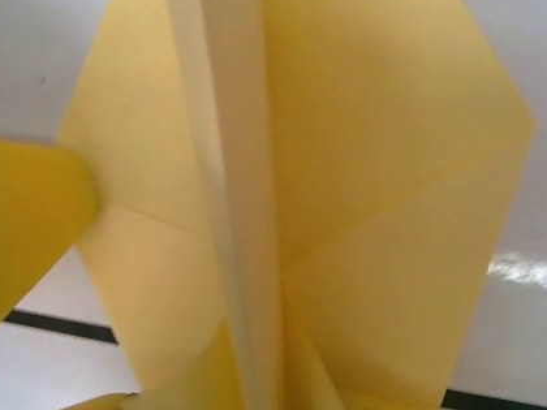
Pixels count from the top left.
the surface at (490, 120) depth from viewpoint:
3.8 in
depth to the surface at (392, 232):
3.9 in
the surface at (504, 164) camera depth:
3.8 in
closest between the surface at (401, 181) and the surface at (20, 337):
The surface at (401, 181)
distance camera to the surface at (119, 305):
4.4 in
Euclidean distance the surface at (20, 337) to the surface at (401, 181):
3.7 in
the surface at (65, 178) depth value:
4.0 in
